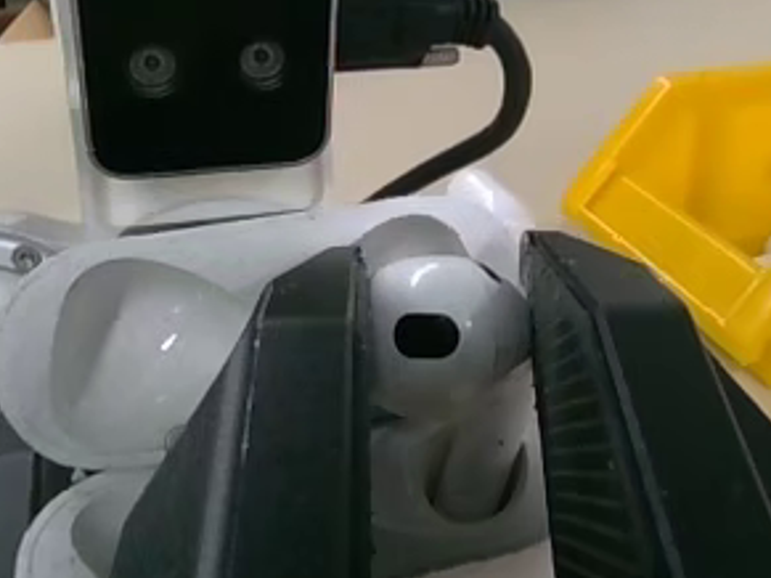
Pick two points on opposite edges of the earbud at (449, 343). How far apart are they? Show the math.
Real size ≈ 1.5 cm
Edges: (449, 255), (449, 417)
Size in pixels = 417 - 255 = 162 px
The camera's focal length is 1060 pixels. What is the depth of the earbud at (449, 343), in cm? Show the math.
Depth = focal length · real size / size in pixels = 1060 · 1.5 / 162 = 9.8 cm
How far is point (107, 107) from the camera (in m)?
0.16
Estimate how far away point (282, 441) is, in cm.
6.7
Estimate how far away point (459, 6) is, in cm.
19.0
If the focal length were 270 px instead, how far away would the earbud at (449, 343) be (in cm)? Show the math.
Depth = focal length · real size / size in pixels = 270 · 1.5 / 162 = 2.5 cm
